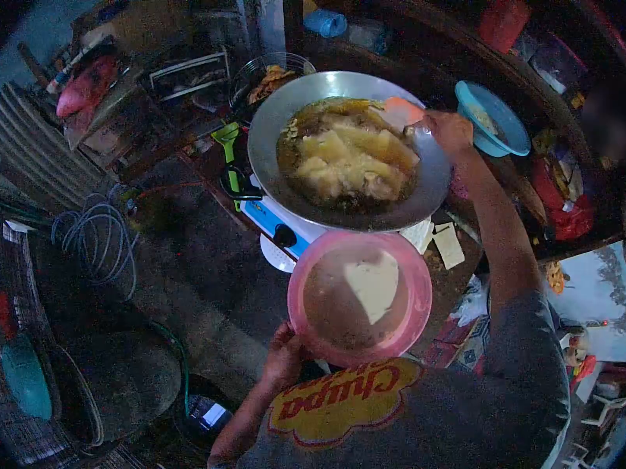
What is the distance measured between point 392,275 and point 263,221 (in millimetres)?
300

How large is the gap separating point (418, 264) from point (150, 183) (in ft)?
5.132

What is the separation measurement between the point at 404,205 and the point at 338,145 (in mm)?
175

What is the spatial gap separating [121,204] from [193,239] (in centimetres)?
68.3

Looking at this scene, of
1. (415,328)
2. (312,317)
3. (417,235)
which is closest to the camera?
(415,328)

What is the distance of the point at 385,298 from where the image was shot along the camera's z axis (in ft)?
1.395

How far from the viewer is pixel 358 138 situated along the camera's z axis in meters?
0.459

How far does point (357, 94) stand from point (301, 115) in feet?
0.483

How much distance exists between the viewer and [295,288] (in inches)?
15.08

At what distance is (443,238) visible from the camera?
574 millimetres

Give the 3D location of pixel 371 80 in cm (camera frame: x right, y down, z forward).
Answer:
(13.3, -35.2, 45.5)

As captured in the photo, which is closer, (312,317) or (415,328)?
(415,328)

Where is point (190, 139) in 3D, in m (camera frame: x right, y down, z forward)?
(-0.764, -0.603, 1.287)

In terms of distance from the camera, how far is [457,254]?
1.836 feet

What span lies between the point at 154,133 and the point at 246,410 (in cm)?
168.7

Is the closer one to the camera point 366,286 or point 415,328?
point 415,328

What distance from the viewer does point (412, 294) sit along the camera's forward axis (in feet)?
1.344

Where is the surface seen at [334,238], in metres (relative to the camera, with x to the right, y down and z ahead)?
(0.040, 0.007, 0.443)

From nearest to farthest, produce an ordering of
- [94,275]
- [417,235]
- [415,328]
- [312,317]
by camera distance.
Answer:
[415,328] < [312,317] < [417,235] < [94,275]

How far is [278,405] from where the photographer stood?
25.4cm

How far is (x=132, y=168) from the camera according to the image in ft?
4.158

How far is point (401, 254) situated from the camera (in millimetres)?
438

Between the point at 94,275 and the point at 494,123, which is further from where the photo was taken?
the point at 94,275
